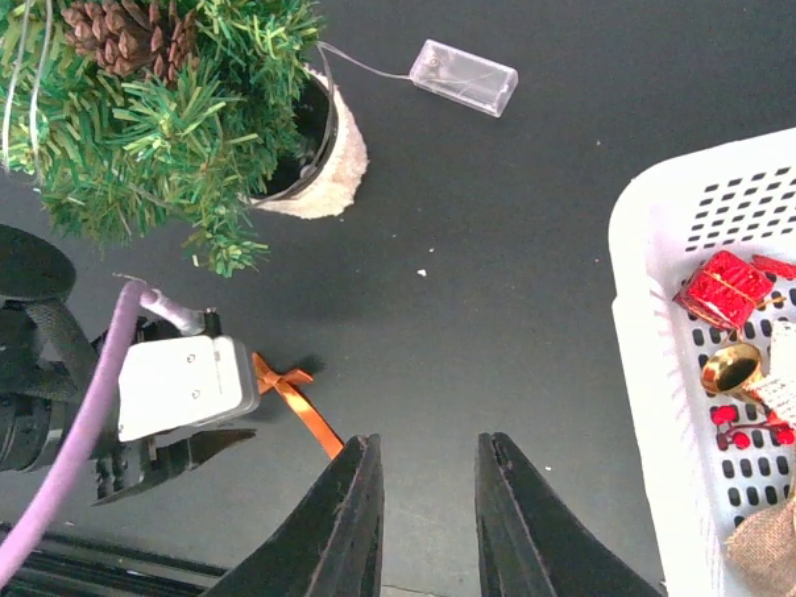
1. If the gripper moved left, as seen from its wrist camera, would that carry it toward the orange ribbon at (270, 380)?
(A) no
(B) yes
(B) yes
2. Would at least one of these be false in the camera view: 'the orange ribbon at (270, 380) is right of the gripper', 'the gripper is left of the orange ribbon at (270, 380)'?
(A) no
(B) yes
(B) yes
